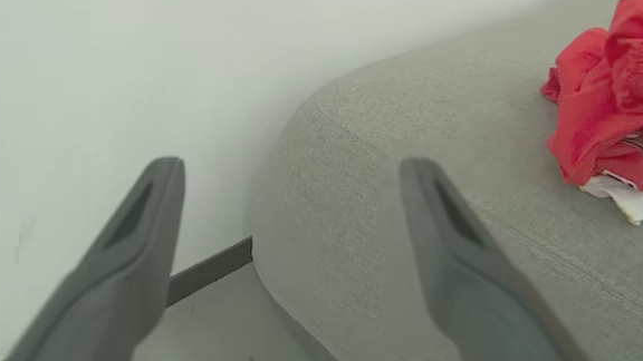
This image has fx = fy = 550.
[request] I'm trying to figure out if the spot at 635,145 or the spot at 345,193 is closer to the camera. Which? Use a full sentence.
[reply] Measured from the camera, the closer of the spot at 635,145 and the spot at 345,193 is the spot at 635,145.
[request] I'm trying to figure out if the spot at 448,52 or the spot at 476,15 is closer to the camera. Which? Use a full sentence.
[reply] Measured from the camera, the closer of the spot at 448,52 and the spot at 476,15 is the spot at 448,52.
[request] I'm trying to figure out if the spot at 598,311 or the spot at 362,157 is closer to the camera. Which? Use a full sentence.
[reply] Measured from the camera, the closer of the spot at 598,311 and the spot at 362,157 is the spot at 598,311.
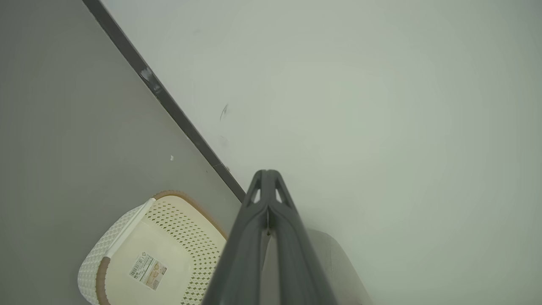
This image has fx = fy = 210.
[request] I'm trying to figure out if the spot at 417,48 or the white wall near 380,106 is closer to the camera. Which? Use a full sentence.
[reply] Measured from the camera, the closer of the spot at 417,48 and the white wall near 380,106 is the spot at 417,48.
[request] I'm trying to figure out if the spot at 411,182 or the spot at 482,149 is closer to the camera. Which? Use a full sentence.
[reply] Measured from the camera, the closer of the spot at 411,182 and the spot at 482,149 is the spot at 482,149.
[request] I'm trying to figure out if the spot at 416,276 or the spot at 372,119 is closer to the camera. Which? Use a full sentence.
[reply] Measured from the camera, the closer of the spot at 416,276 and the spot at 372,119 is the spot at 372,119.
